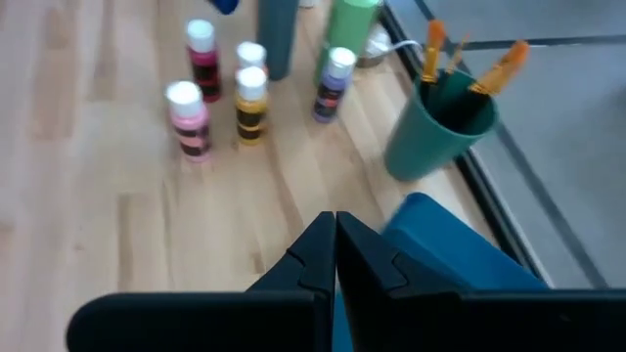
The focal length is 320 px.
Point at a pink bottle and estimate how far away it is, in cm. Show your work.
Position in the image: (201, 30)
Opposite edges: (191, 62), (217, 59)
Size in pixels = sqrt((217 - 191)**2 + (62 - 59)**2) = 26 px
True size ~ 2.8 cm
Distance from the camera = focal length * true size / size in pixels = 320 * 2.8 / 26 = 34.5 cm
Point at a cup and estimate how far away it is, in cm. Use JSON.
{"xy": [424, 145], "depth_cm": 31.4}
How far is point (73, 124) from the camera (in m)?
0.355
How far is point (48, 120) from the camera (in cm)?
35.2
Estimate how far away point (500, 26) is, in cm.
210.3
